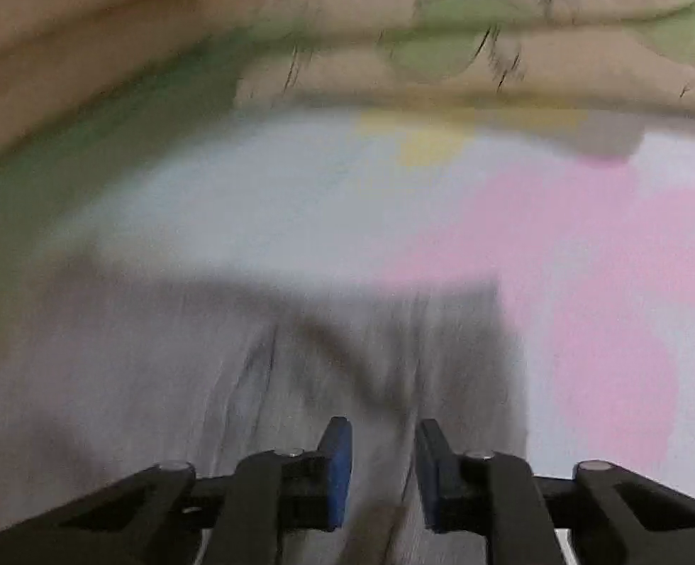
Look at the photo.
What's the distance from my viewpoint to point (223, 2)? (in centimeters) 65.0 centimeters
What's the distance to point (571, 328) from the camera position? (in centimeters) 30.1 centimeters
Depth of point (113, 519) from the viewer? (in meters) 0.075 meters
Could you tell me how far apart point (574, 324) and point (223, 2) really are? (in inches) 24.7 inches
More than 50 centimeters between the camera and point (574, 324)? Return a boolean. false
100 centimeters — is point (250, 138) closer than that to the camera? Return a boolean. true
